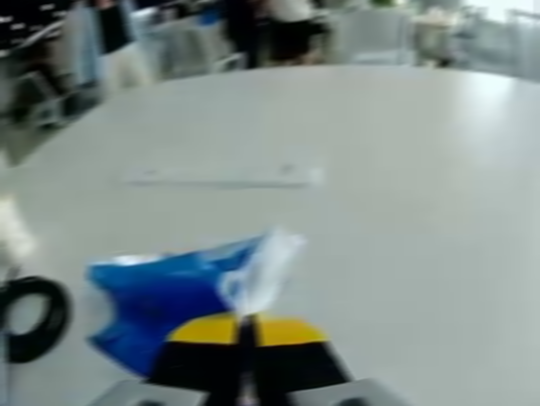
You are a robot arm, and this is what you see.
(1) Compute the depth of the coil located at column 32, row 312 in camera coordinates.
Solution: Approx. 210 mm.
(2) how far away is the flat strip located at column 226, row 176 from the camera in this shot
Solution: Approx. 368 mm.
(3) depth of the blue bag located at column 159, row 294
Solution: Approx. 142 mm.
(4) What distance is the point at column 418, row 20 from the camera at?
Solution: Approx. 2078 mm.
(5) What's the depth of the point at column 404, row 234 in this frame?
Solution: Approx. 252 mm.
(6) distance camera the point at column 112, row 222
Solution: Approx. 318 mm.
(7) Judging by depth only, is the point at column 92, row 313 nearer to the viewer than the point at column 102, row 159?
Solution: Yes.
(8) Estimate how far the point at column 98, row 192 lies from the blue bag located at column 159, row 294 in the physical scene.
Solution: Approx. 308 mm.
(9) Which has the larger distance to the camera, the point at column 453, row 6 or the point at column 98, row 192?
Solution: The point at column 453, row 6.
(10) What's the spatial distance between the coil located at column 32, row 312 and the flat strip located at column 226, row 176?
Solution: Approx. 283 mm.
